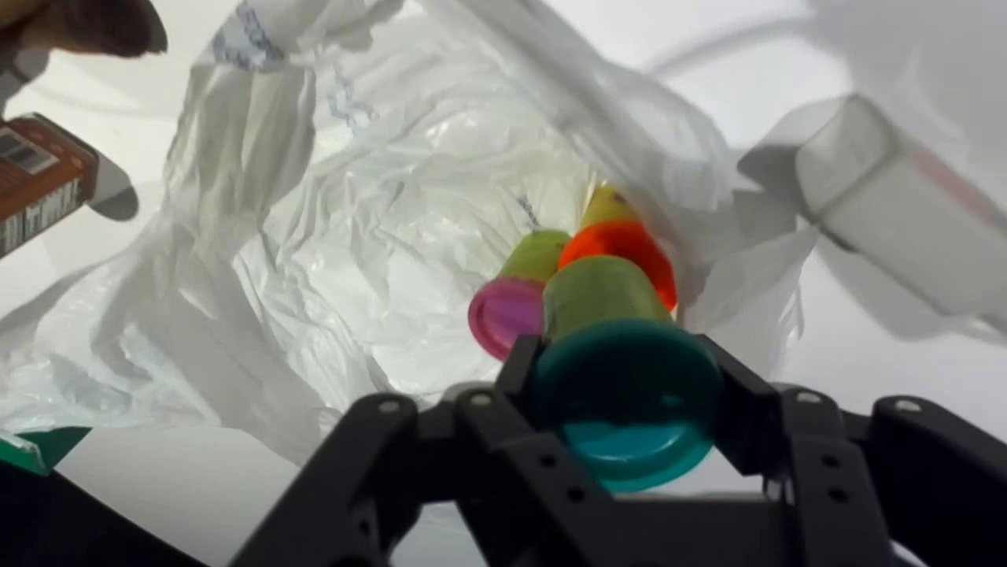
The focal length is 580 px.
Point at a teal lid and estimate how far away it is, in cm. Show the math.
Pixel: (627, 383)
Edges: (600, 323), (664, 482)
Apparent size = sqrt((664 - 600)^2 + (482 - 323)^2) = 171 px
Real size ≈ 4.4 cm
Distance = focal length * real size / apparent size = 580 * 4.4 / 171 = 14.9 cm
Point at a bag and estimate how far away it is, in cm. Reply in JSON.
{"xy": [407, 131], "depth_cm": 26.7}
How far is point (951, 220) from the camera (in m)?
0.191
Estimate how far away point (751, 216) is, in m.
0.265
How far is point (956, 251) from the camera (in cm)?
19.7
